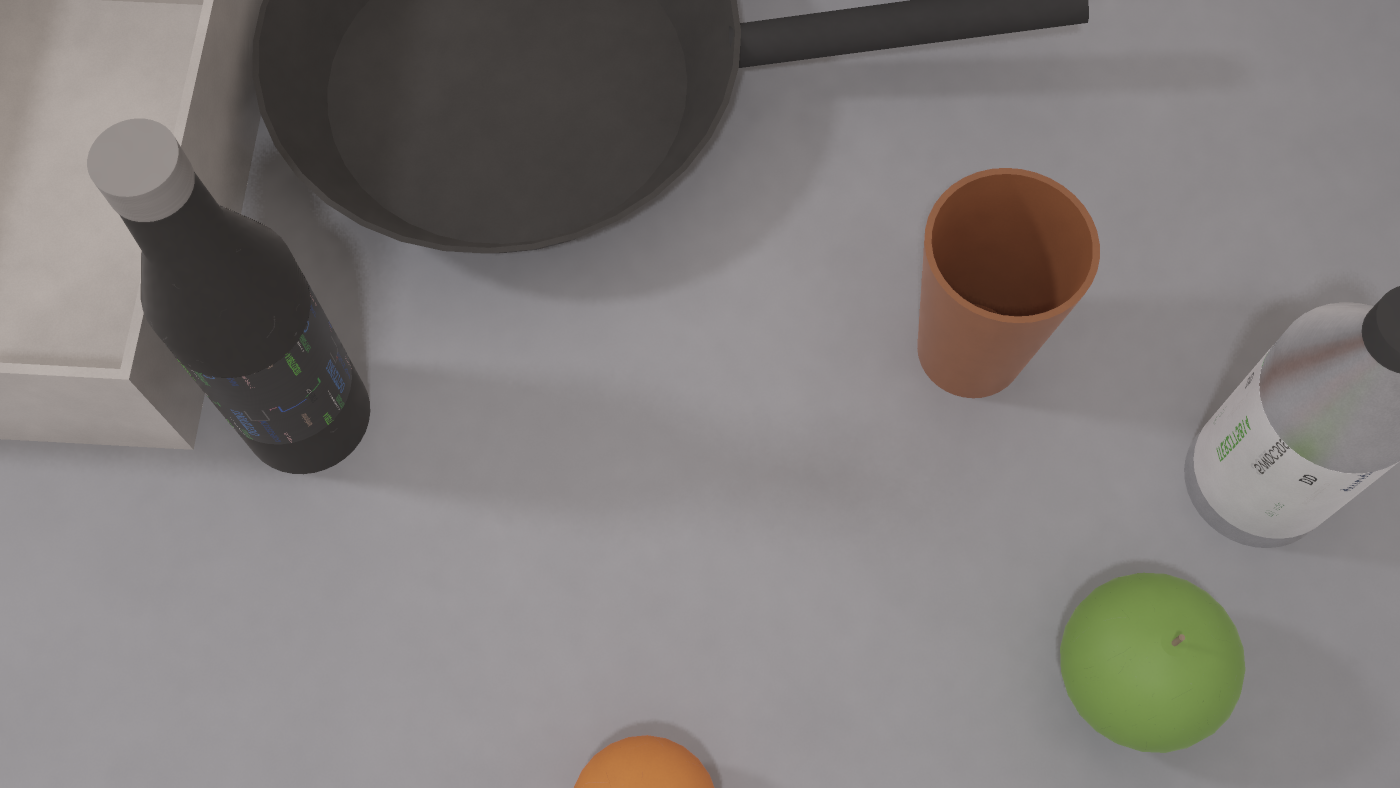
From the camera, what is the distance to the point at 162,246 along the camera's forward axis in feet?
1.703

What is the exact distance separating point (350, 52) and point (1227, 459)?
479 mm

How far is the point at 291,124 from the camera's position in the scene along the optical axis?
73.2cm

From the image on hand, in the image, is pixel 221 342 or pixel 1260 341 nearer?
pixel 221 342

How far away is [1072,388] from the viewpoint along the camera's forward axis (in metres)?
0.710

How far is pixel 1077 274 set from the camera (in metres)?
0.634

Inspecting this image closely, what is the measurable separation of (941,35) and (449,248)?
25.8cm

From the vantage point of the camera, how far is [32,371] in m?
0.624

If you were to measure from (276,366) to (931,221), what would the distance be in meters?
0.273

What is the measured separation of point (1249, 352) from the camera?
716mm

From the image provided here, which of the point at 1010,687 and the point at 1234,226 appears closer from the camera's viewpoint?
the point at 1010,687

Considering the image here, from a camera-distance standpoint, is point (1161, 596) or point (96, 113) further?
point (96, 113)

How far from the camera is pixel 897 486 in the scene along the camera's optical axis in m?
0.691

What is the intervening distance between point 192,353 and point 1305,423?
426mm

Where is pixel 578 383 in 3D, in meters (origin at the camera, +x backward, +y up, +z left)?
(-0.712, 0.005, 0.058)

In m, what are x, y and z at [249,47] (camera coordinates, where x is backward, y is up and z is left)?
(-0.747, 0.173, 0.226)

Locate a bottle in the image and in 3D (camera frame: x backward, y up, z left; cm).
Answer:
(232,305), at (-55.4, 3.3, 17.4)

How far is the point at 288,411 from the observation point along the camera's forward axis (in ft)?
2.066
